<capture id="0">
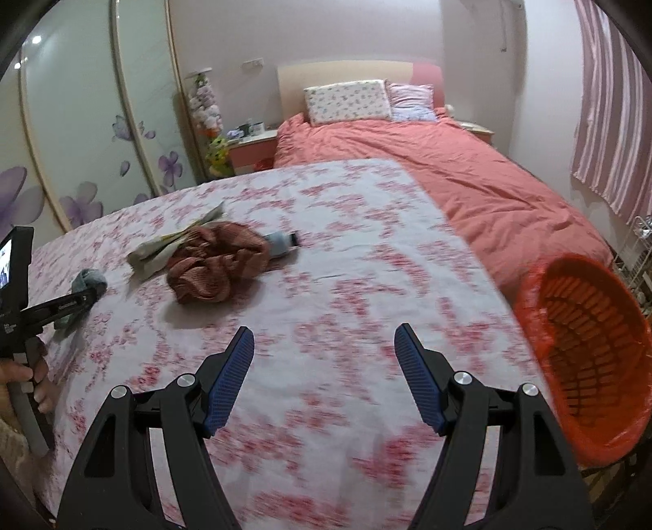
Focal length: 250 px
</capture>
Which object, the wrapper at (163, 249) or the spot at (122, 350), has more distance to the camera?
the wrapper at (163, 249)
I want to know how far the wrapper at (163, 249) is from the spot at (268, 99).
approx. 207 centimetres
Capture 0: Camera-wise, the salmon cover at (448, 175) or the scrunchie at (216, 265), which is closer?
the scrunchie
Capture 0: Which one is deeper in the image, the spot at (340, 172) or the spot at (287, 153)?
the spot at (287, 153)
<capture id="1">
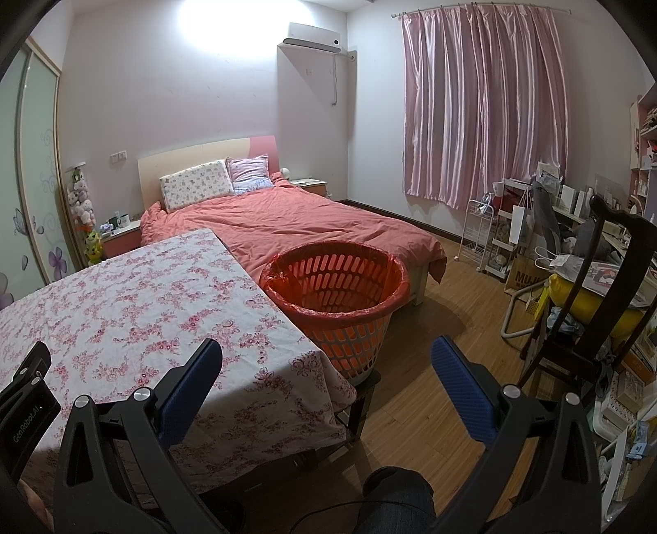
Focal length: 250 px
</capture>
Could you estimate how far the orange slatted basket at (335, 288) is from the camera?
approx. 61 centimetres
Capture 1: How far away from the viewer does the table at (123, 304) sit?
approx. 34 centimetres
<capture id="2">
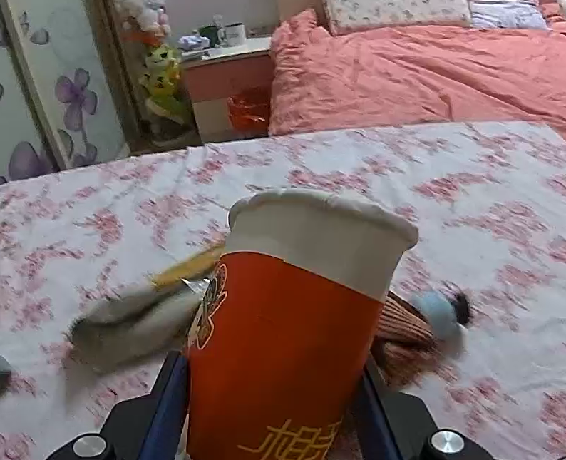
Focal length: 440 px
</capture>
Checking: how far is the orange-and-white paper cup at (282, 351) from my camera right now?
approx. 9 centimetres
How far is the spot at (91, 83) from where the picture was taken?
approx. 178 centimetres
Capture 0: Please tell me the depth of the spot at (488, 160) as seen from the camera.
approx. 109 centimetres
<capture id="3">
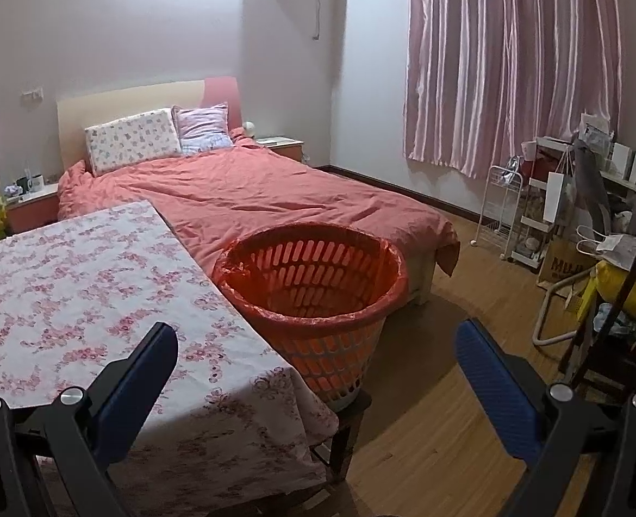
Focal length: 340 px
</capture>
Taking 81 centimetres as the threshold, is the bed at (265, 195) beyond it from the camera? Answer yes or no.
yes
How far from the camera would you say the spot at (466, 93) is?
approx. 204 centimetres
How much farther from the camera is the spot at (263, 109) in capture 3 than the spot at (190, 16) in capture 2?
74 centimetres
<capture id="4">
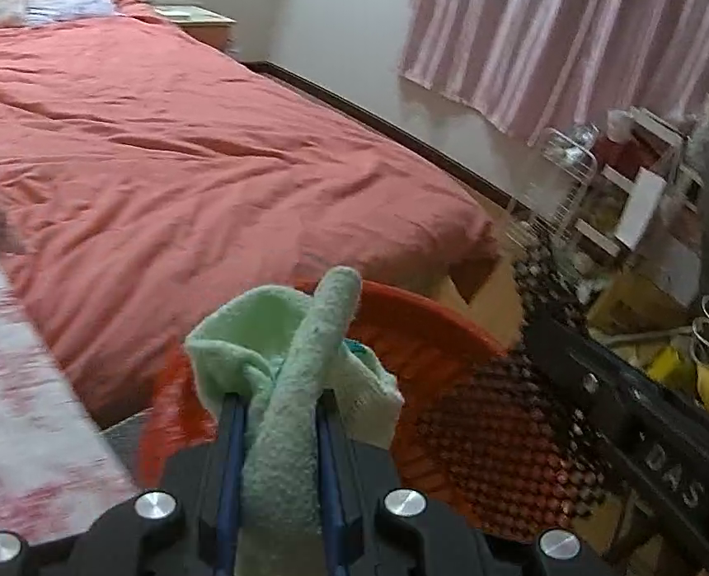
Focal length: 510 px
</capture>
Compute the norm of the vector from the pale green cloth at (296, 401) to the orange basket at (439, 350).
approx. 31 centimetres
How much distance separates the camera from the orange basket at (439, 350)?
approx. 40 centimetres
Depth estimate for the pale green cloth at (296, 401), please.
approx. 10 centimetres
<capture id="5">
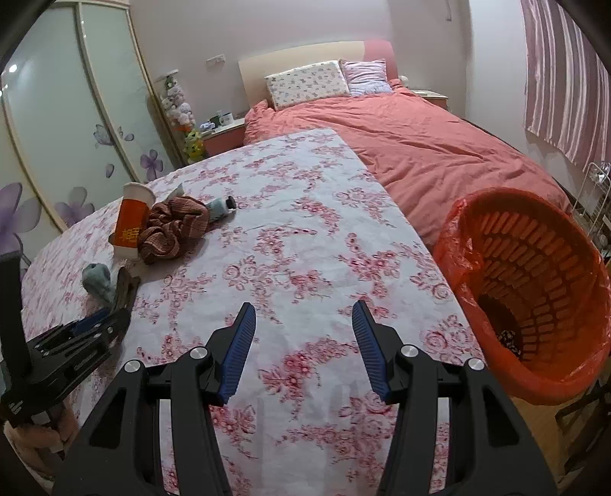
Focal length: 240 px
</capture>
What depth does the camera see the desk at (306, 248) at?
approx. 21 centimetres
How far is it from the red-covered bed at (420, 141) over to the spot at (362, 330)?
approx. 108 centimetres
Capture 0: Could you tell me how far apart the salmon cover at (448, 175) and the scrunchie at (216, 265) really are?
approx. 105 centimetres
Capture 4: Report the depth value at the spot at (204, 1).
approx. 234 centimetres
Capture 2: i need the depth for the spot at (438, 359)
approx. 19 centimetres
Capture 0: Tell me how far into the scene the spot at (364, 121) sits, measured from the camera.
approx. 166 centimetres
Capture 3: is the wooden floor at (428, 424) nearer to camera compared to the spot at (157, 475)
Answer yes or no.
no
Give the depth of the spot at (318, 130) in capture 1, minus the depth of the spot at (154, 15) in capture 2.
95 centimetres
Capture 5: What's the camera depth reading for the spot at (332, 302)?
approx. 17 centimetres
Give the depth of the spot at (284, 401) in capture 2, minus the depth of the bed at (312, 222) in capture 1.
-135 centimetres
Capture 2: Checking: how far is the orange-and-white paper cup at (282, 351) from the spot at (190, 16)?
approx. 221 centimetres
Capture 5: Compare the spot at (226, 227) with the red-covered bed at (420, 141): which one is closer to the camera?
the spot at (226, 227)
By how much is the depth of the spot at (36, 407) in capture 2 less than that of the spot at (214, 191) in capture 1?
183 centimetres
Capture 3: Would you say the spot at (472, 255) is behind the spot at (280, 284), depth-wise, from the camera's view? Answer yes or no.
yes
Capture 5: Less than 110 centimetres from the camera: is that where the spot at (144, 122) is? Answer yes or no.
no
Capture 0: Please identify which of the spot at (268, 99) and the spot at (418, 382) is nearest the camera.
the spot at (418, 382)
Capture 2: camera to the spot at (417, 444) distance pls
approx. 8 centimetres
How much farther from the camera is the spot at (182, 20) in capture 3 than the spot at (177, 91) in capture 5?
43 centimetres
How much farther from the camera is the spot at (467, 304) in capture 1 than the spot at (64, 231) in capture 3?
93 centimetres
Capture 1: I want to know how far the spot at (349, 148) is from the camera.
approx. 310 centimetres
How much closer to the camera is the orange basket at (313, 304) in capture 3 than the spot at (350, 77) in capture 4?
207 centimetres
